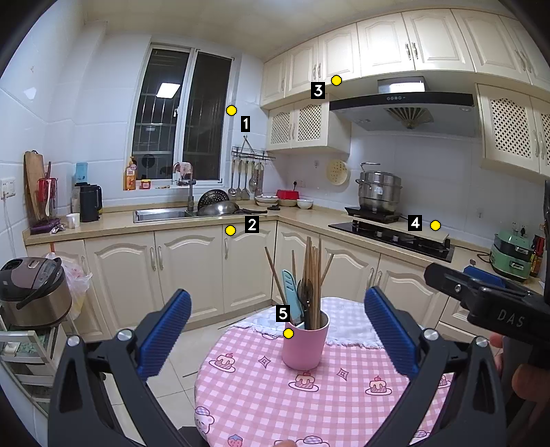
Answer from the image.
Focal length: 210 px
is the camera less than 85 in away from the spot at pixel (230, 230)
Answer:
yes
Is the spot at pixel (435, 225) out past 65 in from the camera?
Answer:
no
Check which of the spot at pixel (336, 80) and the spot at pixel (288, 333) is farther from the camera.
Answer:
spot at pixel (336, 80)
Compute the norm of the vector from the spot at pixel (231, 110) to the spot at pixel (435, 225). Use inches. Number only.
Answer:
75.3
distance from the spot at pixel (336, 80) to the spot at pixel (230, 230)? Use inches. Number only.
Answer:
48.7
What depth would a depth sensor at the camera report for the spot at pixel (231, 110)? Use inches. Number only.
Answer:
66.5
